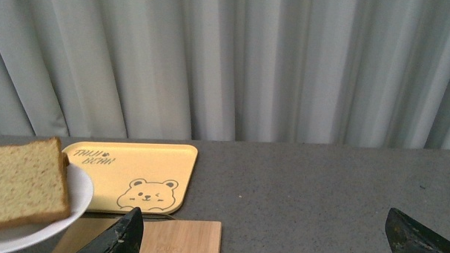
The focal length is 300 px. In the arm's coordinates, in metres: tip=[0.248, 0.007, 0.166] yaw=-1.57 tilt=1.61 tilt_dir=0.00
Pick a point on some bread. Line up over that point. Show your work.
Bread: pixel (31, 176)
Where the gripper would land: below the picture
Offset right in the picture ~ -0.268 m
Offset up in the picture ~ 0.232 m
Picture right, in the arm's axes = (cos(yaw), sin(yaw)) = (cos(-1.57), sin(-1.57)) = (0.001, -1.000)
Picture up, in the arm's axes = (-sin(yaw), cos(yaw)) = (1.000, 0.001)
Move = offset right * picture right + offset up * picture up = -0.268 * (0.001, -1.000) + 0.232 * (1.000, 0.001) = (0.232, 0.268) m
Goal = tip + move = (0.248, 0.007) + (0.232, 0.268) = (0.480, 0.275) m
Length of the move = sqrt(0.232**2 + 0.268**2) = 0.354 m
Already lined up (within 0.02 m)? 0.354 >= 0.02, so no
